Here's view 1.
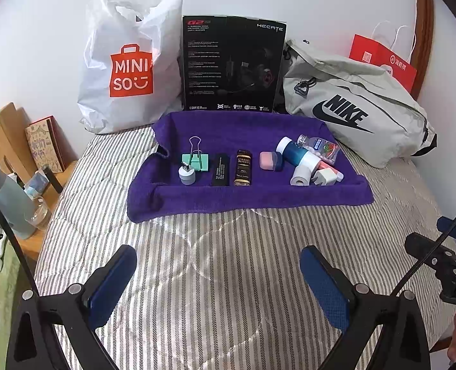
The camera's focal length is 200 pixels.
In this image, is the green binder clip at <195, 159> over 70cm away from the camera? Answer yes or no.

No.

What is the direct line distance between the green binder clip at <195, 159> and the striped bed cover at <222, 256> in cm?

15.2

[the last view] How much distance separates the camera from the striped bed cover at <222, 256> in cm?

22.3

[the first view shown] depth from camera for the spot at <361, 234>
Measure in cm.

24.8

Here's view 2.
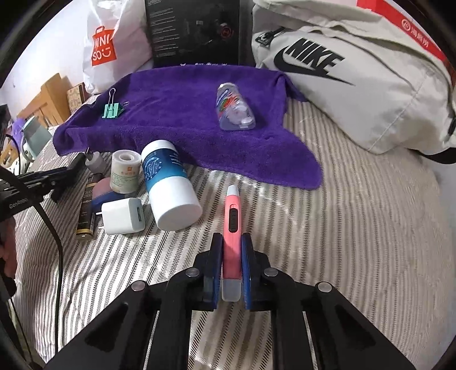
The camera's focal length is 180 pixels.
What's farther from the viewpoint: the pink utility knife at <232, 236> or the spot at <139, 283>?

pink utility knife at <232, 236>

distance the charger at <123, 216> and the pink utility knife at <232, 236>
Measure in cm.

8.2

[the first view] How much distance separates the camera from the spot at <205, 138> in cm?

36.3

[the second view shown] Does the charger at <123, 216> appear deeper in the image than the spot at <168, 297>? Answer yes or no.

Yes.

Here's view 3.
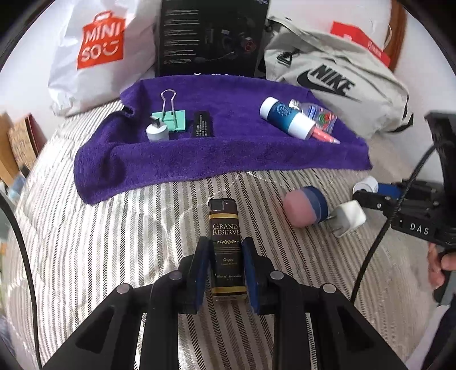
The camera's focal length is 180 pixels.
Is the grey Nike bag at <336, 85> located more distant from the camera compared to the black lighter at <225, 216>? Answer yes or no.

Yes.

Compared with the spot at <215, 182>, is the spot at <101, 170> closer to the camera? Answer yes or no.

Yes.

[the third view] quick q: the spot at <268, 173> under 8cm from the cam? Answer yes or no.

No.

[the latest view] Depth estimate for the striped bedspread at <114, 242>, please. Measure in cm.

11.8

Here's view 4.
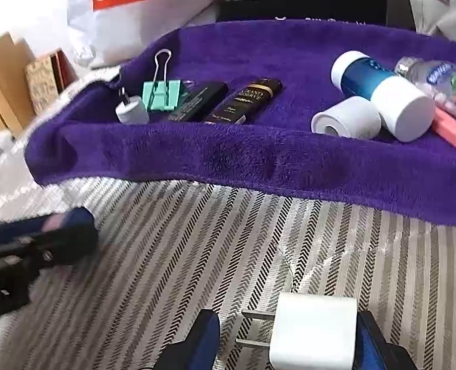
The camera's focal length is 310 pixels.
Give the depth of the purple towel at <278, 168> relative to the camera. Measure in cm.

15.5

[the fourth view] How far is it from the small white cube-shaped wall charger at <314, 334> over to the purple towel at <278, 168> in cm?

8.7

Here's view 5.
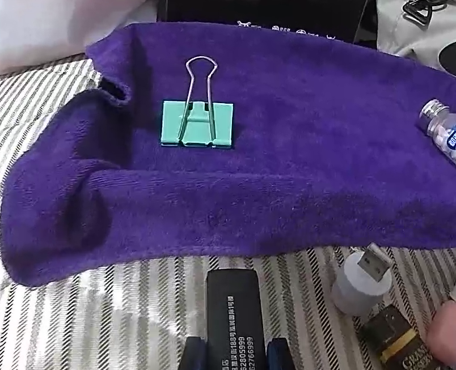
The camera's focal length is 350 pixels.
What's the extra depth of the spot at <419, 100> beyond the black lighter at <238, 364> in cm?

20.7

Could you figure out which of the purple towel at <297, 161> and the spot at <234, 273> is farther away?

purple towel at <297, 161>

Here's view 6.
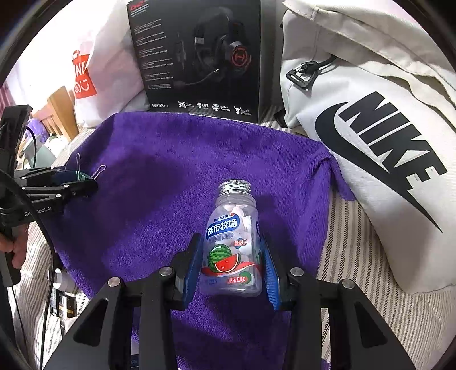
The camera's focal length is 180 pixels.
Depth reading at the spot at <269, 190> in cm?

16.1

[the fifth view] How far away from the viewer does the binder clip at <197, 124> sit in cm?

20.3

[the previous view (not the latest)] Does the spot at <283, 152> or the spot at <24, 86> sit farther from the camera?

spot at <24, 86>

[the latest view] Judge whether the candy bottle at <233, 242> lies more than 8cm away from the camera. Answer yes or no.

Yes.

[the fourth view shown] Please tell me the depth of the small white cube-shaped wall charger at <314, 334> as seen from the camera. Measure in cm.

8.9

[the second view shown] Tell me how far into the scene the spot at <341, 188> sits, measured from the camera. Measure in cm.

15.3

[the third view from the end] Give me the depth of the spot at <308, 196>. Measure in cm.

15.8

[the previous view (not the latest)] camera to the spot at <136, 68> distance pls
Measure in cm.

24.2

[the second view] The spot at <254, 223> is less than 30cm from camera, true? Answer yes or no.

Yes.

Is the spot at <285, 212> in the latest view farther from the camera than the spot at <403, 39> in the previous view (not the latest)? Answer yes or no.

No.

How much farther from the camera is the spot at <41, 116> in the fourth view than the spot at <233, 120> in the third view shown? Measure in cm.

15.1

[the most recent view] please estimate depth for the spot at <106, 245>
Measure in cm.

13.4

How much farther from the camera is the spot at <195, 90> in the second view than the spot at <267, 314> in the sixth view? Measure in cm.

15.6

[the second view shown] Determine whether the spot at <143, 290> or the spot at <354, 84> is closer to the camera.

spot at <143, 290>

